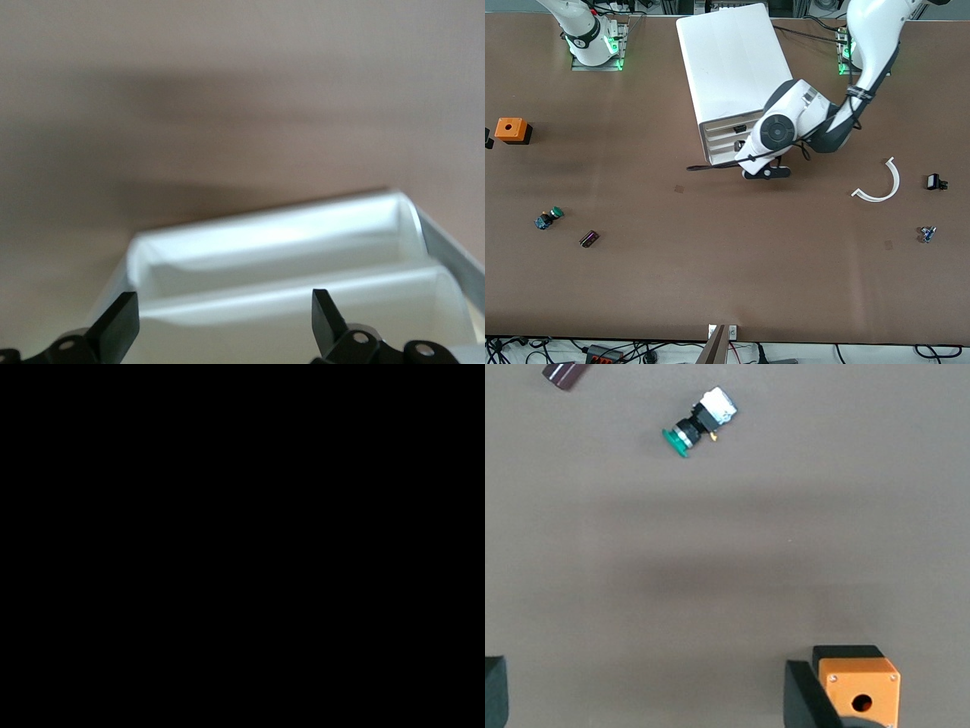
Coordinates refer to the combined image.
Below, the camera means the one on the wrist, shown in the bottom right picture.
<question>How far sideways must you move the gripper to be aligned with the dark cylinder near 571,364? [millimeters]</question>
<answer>Best guess: 101mm left.</answer>
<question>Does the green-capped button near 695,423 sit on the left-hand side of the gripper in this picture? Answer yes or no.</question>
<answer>No</answer>
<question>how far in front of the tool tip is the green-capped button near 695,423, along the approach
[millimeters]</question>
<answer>347mm from the fingertips.</answer>
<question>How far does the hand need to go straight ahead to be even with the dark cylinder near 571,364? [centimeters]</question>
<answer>Estimated 35.0cm.</answer>
